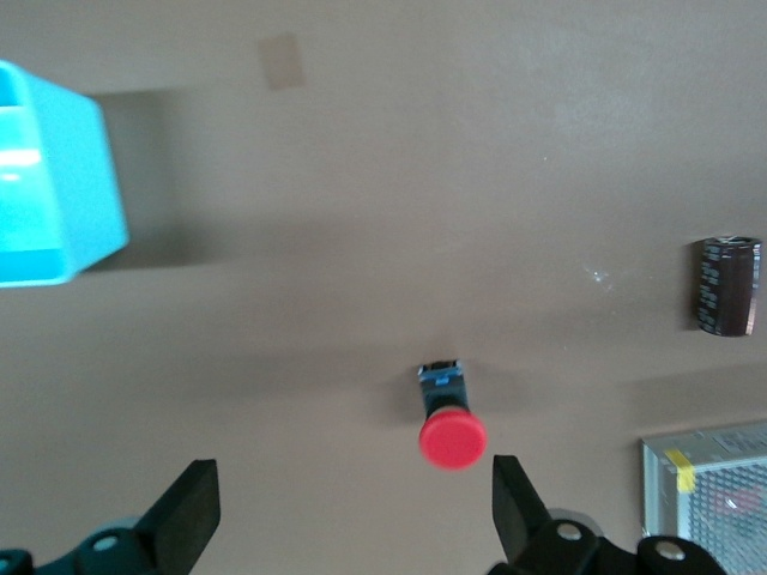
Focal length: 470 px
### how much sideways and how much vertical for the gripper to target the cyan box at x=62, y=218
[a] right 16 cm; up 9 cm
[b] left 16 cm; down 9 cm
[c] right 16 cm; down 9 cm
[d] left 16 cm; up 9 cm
d

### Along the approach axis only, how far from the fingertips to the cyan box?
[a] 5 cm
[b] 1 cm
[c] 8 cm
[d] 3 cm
c

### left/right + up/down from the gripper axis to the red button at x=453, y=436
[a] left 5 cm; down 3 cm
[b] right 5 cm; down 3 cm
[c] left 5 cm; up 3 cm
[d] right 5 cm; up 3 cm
b

